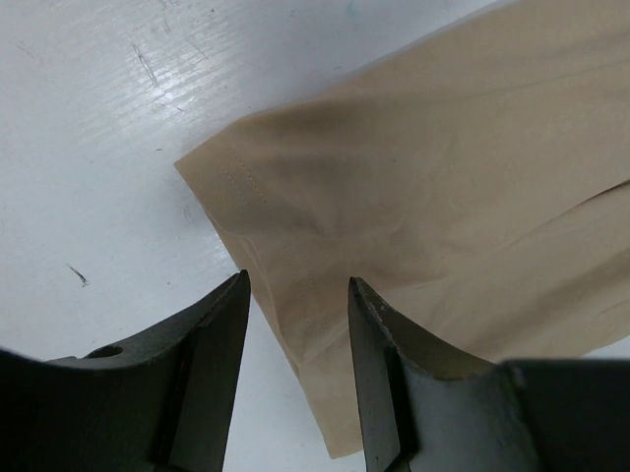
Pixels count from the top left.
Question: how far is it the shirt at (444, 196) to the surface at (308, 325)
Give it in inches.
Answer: roughly 3.9 inches

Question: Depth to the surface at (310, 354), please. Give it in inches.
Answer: Approximately 8.7 inches.

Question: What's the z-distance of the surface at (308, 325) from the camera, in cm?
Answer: Roughly 21.1 centimeters.

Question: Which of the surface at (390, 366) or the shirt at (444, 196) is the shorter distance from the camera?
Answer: Closer: the surface at (390, 366)

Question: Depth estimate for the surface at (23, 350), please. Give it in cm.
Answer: The surface at (23, 350) sits about 20.3 centimeters away.

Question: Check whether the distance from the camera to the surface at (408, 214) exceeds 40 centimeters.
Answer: No

